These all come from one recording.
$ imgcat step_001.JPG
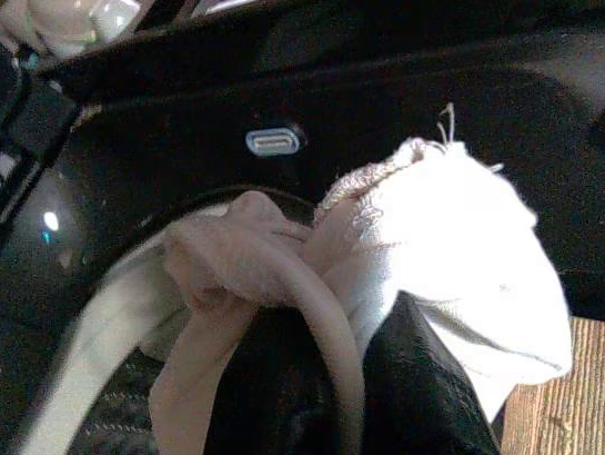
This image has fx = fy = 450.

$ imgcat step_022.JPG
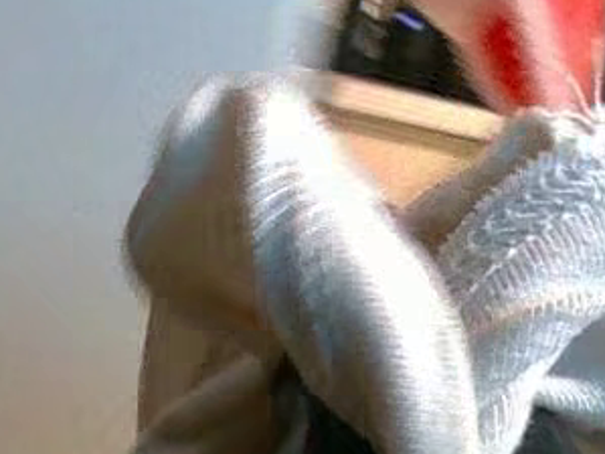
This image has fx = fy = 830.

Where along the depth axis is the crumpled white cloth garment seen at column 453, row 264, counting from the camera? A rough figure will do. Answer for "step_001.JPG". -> approximately 9 centimeters
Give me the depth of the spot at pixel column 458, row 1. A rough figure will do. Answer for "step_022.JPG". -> approximately 37 centimeters
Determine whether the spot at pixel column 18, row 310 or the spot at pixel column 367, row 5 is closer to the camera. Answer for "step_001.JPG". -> the spot at pixel column 367, row 5
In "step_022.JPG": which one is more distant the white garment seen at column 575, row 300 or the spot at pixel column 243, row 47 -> the spot at pixel column 243, row 47
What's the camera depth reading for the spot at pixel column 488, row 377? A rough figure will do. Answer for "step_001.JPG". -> approximately 11 centimeters
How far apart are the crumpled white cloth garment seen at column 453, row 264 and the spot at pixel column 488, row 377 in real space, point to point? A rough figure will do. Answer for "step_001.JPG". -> approximately 4 centimeters
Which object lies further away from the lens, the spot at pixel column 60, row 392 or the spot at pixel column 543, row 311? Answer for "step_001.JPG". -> the spot at pixel column 60, row 392
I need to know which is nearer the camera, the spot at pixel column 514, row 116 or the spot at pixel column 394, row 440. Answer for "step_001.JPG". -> the spot at pixel column 394, row 440
